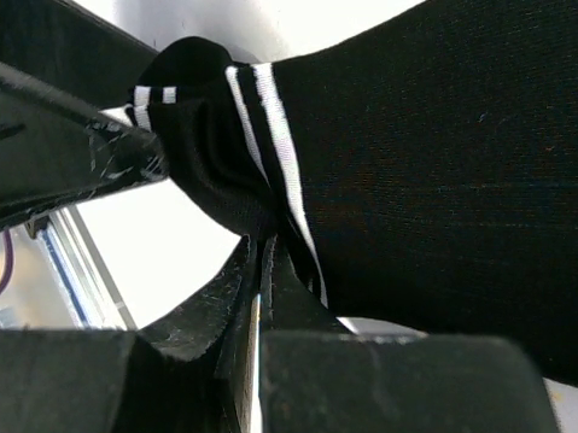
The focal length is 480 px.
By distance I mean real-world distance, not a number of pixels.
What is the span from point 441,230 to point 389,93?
3.4cm

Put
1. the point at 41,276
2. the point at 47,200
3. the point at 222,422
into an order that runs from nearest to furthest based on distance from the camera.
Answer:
the point at 222,422 → the point at 47,200 → the point at 41,276

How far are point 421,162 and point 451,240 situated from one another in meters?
0.019

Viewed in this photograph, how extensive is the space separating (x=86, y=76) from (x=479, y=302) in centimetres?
14.8

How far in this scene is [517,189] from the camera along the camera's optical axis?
0.306ft

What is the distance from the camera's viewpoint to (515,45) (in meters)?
0.086

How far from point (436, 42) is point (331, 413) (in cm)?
8.7

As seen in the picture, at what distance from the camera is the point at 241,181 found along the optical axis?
14.3cm

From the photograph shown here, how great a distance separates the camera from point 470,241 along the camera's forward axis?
4.09 inches

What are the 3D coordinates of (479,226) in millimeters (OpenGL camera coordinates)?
(40, -2, -101)

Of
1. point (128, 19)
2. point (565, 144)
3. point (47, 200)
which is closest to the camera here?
point (565, 144)

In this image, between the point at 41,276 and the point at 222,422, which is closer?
the point at 222,422

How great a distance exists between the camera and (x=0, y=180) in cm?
11.5

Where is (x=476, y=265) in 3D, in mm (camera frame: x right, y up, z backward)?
(41, -11, -104)

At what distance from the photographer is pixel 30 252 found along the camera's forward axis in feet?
1.452

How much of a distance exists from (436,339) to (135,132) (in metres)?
0.103

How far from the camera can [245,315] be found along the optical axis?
0.289 feet

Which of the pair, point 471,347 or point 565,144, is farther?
point 565,144

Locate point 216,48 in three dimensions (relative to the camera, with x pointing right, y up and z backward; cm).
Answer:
(-2.3, 5.3, -14.6)

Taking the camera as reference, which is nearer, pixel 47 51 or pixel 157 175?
pixel 157 175

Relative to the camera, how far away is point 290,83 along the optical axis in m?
0.128

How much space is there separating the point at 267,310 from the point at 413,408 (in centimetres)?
5.8

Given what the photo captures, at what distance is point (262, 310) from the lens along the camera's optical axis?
0.089 m
